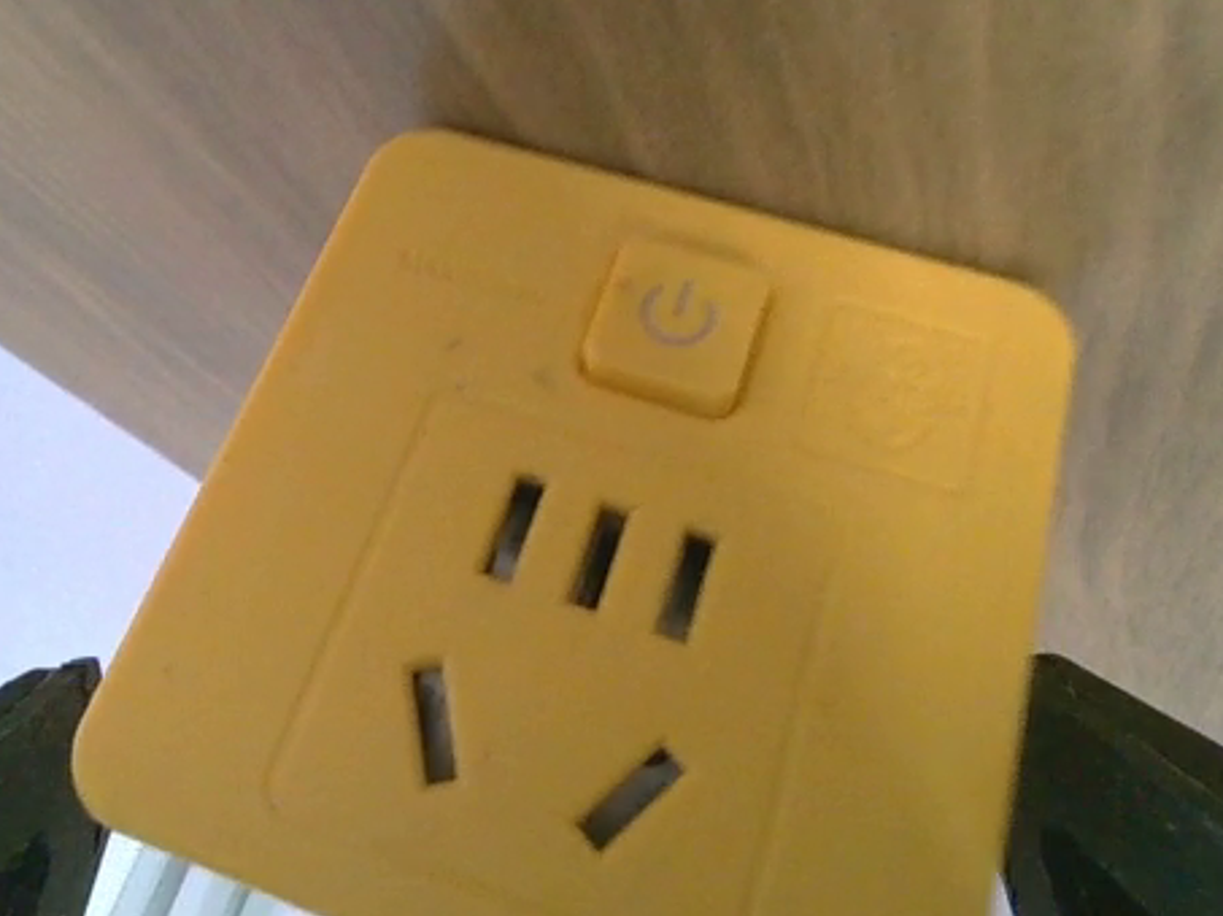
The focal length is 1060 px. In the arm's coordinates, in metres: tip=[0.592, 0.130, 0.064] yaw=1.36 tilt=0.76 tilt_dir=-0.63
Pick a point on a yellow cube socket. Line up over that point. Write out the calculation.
Yellow cube socket: at (581, 636)
Spot straight below the gripper: (686, 331)
Error right in the picture: about 0.001 m
Error up in the picture: about 0.028 m (measured in the arm's xy plane; from this camera angle, the point appears below the landing spot)
Picture right, in the arm's axes = (cos(yaw), sin(yaw)) = (cos(1.36), sin(1.36)) = (0.209, 0.978)
Picture up, in the arm's axes = (-sin(yaw), cos(yaw)) = (-0.978, 0.209)
Move = error right * picture right + error up * picture up = 0.001 * (0.209, 0.978) + 0.028 * (-0.978, 0.209) = (-0.027, 0.007) m
Goal = tip + move = (0.592, 0.130) + (-0.027, 0.007) = (0.565, 0.137) m
Length of the move = sqrt((-0.027)^2 + 0.007^2) = 0.028 m
Lined up before the move (within 0.02 m)? 0.028 >= 0.02, so no
